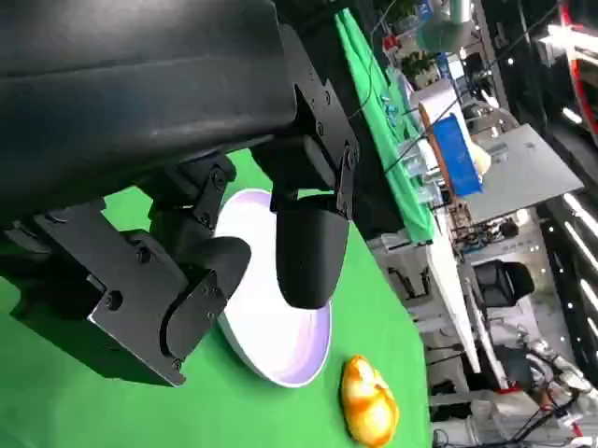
1. does the plate @ (290, 359) sit further than 0.6 meters away from the lens
(yes/no)
No.
2. What depth would a depth sensor at the camera report for pixel (505, 147)? Answer in a sentence.
From the lens, pixel (505, 147) is about 1.50 meters away.
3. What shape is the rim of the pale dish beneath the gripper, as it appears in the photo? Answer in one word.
Oval
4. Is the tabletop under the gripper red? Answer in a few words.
No, it's green.
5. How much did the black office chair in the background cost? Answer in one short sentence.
The photo can't show what the chair cost.
